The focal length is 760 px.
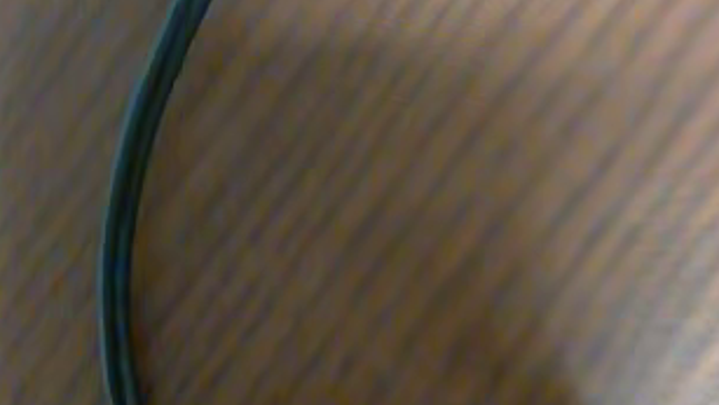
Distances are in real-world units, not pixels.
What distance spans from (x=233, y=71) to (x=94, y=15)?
0.021 m

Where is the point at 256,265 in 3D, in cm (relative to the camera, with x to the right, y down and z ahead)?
(-1.4, 0.8, 9.9)

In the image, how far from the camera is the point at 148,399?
9.9 cm

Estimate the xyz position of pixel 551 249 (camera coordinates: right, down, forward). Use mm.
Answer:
(24, 6, 97)

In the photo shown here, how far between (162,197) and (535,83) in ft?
0.166

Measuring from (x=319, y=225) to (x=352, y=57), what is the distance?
0.073ft

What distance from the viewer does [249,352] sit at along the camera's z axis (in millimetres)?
98

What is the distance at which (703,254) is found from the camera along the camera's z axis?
96 mm

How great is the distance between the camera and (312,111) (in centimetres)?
10.1

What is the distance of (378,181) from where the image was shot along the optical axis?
99 mm

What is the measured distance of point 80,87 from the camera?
10.4 centimetres

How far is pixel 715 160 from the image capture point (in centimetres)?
9.7

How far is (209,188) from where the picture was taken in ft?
0.331

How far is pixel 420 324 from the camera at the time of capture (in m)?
0.097

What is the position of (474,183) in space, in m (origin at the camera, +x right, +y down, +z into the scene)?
(0.015, -0.002, 0.099)

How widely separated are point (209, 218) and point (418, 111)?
3.1cm

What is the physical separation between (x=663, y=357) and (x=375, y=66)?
0.052m
